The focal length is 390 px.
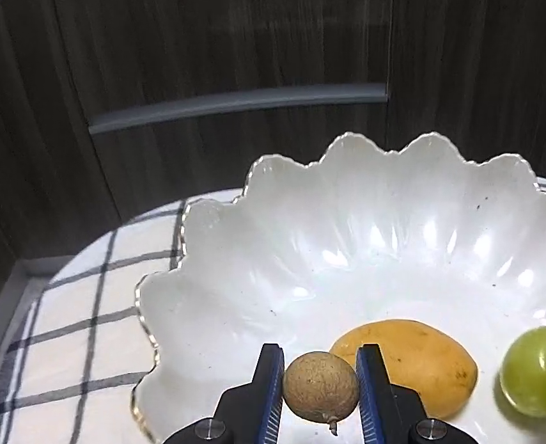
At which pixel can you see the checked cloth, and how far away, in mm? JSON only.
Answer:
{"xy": [69, 365], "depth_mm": 230}

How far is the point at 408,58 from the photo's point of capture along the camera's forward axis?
641 mm

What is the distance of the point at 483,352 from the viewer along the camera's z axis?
7.92 inches

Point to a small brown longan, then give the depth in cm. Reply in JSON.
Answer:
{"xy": [321, 388], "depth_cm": 9.9}

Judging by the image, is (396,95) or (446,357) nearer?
(446,357)

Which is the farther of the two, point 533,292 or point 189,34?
point 189,34

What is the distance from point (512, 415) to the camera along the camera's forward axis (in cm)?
16.5

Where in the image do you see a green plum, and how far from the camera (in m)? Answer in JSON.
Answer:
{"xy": [542, 379], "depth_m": 0.142}

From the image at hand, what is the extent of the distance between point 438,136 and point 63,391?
1.034 feet

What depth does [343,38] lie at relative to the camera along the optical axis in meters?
0.626

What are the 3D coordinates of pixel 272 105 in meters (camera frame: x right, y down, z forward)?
(-0.004, -0.214, 0.704)

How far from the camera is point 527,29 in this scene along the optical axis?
22.46 inches

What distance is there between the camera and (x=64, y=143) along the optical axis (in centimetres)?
74.1

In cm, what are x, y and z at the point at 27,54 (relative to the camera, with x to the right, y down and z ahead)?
(-48.5, -33.2, 60.5)

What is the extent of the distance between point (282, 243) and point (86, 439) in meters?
0.179

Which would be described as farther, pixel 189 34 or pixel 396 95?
pixel 396 95

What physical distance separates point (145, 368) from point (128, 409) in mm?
30

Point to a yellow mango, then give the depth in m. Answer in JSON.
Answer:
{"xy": [411, 365], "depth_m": 0.165}

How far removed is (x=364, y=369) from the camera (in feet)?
0.322

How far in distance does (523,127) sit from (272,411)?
0.861 metres

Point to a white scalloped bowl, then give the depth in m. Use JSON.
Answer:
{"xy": [389, 231], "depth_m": 0.274}

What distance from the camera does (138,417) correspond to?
0.132 meters
